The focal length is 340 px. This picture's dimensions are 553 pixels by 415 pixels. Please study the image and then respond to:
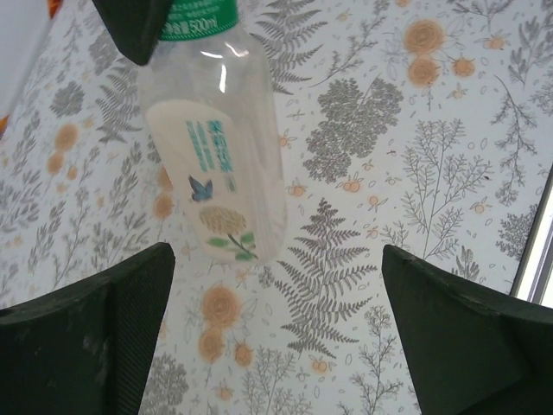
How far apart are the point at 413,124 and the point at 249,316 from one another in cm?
26.6

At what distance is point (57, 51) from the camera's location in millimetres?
527

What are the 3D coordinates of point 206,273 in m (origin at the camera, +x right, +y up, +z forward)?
(-0.075, -0.074, 0.385)

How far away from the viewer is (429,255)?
1.057 feet

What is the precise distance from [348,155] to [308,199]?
0.06 meters

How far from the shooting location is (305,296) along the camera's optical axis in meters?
0.35

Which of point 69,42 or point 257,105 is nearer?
point 257,105

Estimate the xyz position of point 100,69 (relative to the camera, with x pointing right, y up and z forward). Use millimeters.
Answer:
(-253, 203, 492)

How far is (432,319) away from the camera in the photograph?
9.8 centimetres

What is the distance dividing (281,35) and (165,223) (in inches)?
10.64

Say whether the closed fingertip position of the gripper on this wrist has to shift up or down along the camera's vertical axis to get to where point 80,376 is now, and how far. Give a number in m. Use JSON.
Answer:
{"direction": "down", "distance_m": 0.022}

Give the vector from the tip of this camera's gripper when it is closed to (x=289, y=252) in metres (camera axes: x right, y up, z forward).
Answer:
(0.016, -0.029, 0.213)

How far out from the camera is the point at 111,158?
456 mm

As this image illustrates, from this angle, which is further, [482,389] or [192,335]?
[192,335]

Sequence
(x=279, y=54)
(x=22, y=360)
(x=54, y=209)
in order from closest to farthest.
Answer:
(x=22, y=360), (x=279, y=54), (x=54, y=209)

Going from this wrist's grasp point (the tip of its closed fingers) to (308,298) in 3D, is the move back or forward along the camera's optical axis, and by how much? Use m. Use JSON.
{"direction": "forward", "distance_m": 0.199}

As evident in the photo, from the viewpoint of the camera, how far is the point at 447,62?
1.147ft

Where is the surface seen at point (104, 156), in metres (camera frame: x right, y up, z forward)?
(-0.231, 0.070, 0.460)

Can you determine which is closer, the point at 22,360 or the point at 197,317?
the point at 22,360

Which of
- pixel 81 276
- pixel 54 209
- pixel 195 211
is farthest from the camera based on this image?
pixel 54 209

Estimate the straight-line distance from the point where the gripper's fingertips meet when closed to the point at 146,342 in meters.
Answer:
0.06

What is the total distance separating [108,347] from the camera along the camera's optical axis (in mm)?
95

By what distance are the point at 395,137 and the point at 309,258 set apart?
15.5 centimetres

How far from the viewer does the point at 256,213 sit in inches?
7.61

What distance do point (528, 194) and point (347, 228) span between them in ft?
0.55

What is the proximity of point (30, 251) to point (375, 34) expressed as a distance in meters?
0.53

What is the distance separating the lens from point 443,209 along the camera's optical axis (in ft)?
1.07
